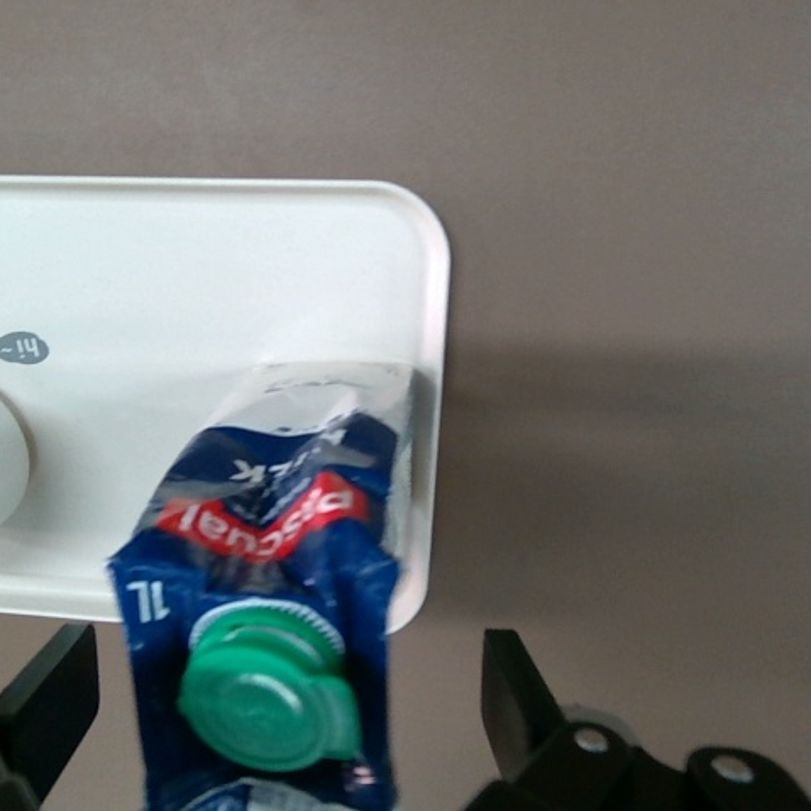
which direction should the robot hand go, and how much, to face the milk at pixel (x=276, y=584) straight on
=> left by 0.2 cm, then up by 2.7 cm
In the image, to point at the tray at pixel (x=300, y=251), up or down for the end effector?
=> up
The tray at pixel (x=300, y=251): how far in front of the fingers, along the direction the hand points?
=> 14.3 cm
